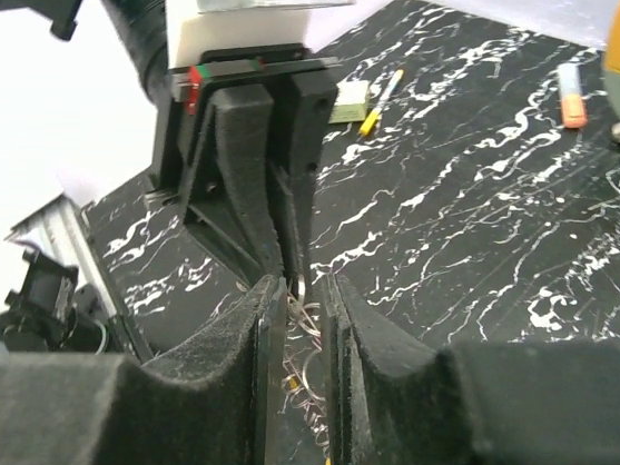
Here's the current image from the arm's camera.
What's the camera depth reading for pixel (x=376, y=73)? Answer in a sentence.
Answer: The depth is 693 millimeters.
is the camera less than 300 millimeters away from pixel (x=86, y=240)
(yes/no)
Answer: No
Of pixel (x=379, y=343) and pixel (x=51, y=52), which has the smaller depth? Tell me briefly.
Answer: Pixel (x=379, y=343), it seems.
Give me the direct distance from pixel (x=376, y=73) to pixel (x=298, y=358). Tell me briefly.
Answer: Estimated: 471 millimeters.
